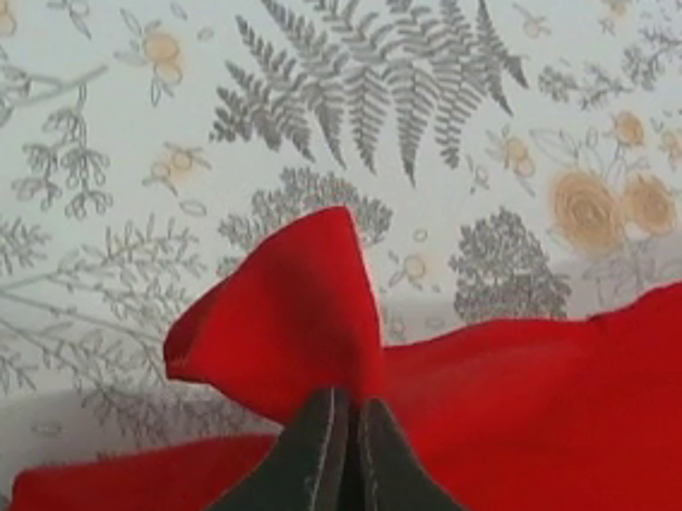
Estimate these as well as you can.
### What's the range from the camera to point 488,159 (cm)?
39.3 centimeters

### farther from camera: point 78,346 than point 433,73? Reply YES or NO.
NO

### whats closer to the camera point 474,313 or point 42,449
Point 42,449

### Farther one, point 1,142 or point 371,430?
Point 1,142

